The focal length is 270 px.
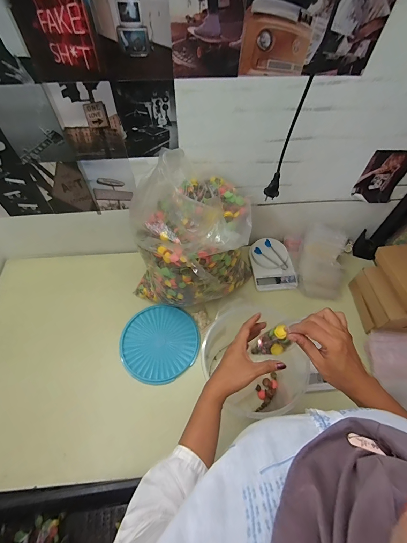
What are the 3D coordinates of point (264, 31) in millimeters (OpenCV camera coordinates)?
(100, -394, 433)

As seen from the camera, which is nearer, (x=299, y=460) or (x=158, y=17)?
(x=299, y=460)

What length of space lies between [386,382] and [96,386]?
75.2 cm

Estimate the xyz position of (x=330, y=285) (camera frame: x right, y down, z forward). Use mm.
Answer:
(363, 41, 771)

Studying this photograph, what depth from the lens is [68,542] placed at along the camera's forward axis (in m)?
0.71

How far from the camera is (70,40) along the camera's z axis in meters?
0.42

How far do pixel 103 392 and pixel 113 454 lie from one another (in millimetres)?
152

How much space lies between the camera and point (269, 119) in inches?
22.34

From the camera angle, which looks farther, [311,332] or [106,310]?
[106,310]

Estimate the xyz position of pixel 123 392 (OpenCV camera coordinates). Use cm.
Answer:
(-22.2, 33.7, 75.3)

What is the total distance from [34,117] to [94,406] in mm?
692

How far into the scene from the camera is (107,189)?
26.78 inches

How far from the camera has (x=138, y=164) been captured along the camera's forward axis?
62.9 cm

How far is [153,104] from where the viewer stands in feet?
1.70

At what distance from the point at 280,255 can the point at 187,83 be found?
0.54 meters

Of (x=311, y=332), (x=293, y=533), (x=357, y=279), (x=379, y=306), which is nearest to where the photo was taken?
(x=293, y=533)

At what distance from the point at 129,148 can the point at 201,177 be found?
0.18 metres

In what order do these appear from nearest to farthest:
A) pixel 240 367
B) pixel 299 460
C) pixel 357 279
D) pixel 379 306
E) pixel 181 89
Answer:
pixel 299 460, pixel 240 367, pixel 181 89, pixel 379 306, pixel 357 279

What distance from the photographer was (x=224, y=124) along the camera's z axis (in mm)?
571

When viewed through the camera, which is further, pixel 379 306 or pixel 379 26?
pixel 379 306

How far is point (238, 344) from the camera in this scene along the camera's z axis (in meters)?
0.48

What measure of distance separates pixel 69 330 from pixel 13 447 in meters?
0.30

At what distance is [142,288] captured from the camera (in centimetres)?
77.9
